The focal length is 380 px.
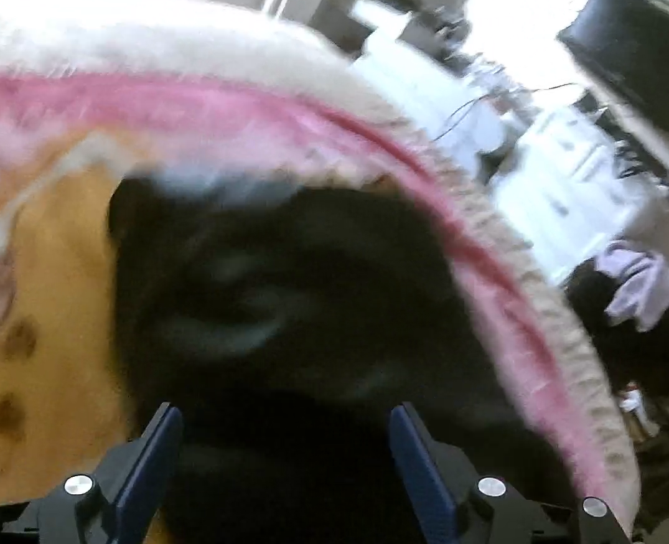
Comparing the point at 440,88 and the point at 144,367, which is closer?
the point at 144,367

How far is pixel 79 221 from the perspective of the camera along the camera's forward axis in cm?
25.9

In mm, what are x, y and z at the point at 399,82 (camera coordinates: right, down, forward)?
(402, -1099, 2017)

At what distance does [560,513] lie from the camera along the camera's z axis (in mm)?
68

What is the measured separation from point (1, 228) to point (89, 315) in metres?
0.12

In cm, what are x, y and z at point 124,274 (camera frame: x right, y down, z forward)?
(-13.3, -0.1, 22.0)

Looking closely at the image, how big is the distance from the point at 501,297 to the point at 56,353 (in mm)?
473

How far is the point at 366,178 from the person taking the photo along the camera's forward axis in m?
0.52

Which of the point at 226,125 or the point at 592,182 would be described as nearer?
the point at 226,125

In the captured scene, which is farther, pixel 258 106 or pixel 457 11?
pixel 457 11

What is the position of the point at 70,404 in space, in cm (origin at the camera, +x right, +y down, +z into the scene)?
(-14.7, 7.2, 16.8)

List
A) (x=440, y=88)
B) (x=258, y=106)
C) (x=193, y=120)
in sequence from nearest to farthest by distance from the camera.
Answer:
(x=193, y=120) < (x=258, y=106) < (x=440, y=88)

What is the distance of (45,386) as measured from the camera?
0.544ft

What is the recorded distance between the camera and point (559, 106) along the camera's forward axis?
1.31 meters

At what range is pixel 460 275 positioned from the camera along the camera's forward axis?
446 mm

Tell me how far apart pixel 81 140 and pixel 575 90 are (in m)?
1.98

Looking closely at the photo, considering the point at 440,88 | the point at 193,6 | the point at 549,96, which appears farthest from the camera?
the point at 440,88

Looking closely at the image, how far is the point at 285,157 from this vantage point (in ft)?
1.52

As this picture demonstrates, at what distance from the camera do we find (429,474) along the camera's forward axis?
0.264 ft

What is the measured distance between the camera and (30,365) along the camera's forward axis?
0.17 m

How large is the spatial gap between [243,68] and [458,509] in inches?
31.88

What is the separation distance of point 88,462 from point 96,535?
0.14 m

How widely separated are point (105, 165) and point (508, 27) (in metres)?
2.43
